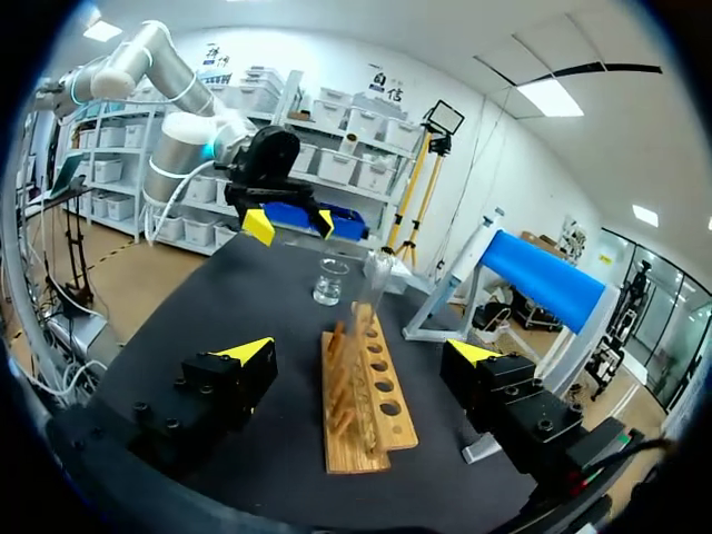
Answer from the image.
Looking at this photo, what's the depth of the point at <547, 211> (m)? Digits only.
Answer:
2.788
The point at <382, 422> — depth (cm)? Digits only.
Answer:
17.4
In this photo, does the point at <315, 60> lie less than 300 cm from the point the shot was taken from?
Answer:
Yes.
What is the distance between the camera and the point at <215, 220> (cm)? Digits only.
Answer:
195.3
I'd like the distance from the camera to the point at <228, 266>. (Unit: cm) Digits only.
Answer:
51.1
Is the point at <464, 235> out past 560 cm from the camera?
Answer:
No.
